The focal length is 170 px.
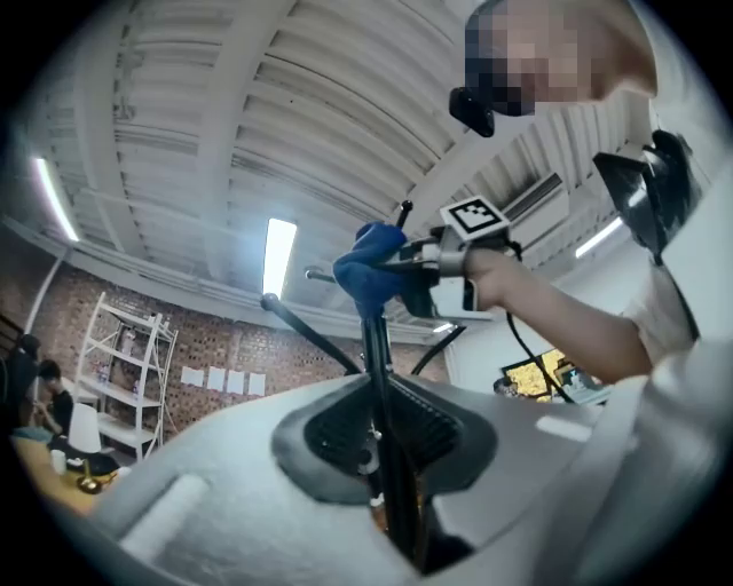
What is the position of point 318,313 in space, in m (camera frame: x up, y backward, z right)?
(-0.331, -2.354, -0.749)

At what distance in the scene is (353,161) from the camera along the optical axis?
1.15 m

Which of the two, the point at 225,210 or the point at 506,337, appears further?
the point at 506,337

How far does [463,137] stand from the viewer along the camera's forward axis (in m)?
0.99

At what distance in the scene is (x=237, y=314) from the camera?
199.4 centimetres

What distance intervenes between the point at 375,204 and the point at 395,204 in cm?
19.6

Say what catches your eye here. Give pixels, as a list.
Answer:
- cloth (372, 270)
- pole (377, 345)

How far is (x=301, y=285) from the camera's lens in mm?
2419

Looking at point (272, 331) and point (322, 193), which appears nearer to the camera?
point (322, 193)

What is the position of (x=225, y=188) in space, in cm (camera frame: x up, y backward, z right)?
(83.7, -104.6, -121.3)

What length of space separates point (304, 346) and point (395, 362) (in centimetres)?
176.0

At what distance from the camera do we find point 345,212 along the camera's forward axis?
1528 mm

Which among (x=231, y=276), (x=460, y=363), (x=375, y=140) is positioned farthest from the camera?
(x=460, y=363)

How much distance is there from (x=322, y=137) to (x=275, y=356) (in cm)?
245.5

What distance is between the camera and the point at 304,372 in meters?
2.18

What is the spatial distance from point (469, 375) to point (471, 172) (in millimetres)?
3987

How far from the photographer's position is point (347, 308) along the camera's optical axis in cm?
300.4

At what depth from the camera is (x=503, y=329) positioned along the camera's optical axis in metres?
3.12
